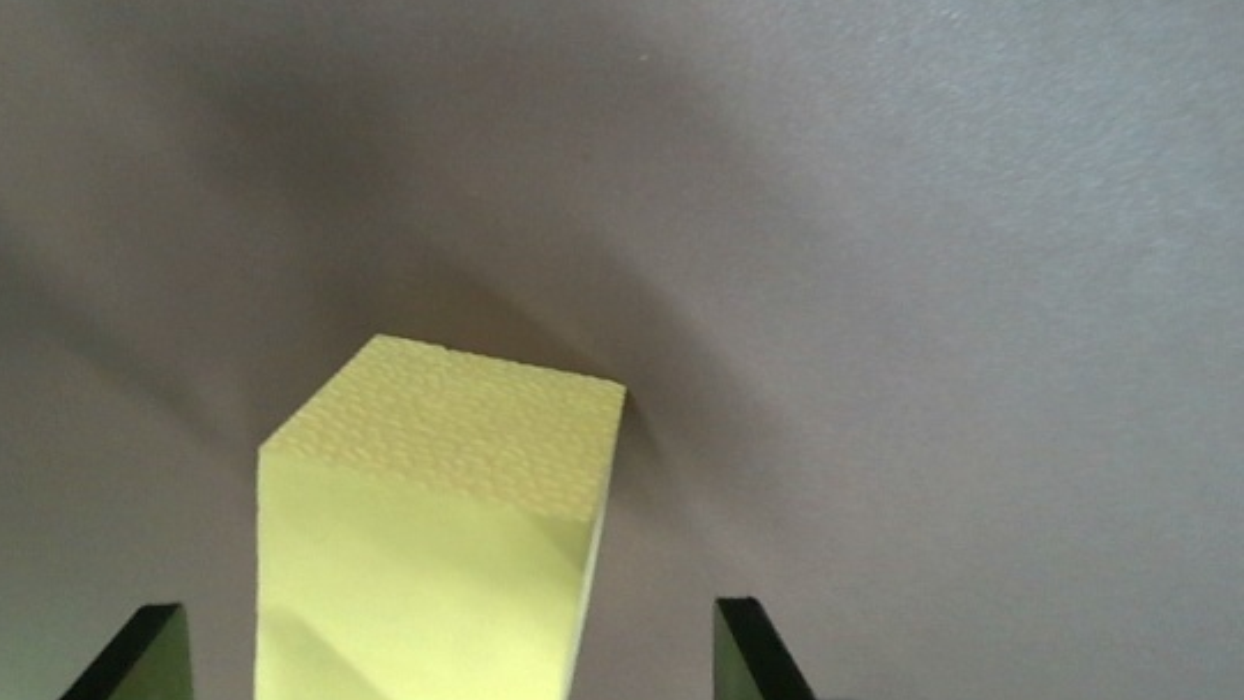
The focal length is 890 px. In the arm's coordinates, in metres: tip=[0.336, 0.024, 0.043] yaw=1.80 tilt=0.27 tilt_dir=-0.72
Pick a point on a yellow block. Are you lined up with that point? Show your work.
Yellow block: at (431, 496)
Going straight down, the gripper lands at: (453, 611)
Error right in the image ≈ -0.001 m
Error up in the image ≈ 0.028 m
Image right, in the arm's axes = (cos(yaw), sin(yaw)) = (cos(1.80), sin(1.80)) = (-0.227, 0.974)
Image up, in the arm's axes = (-sin(yaw), cos(yaw)) = (-0.974, -0.227)
Move = error right · image right + error up · image up = -0.001 · (-0.227, 0.974) + 0.028 · (-0.974, -0.227) = (-0.027, -0.007) m
Goal = tip + move = (0.336, 0.024) + (-0.027, -0.007) = (0.309, 0.017) m
Distance to move = √((-0.027)² + (-0.007)²) = 0.028 m
Lined up (within 0.02 m)? 0.028 ≥ 0.02, so no
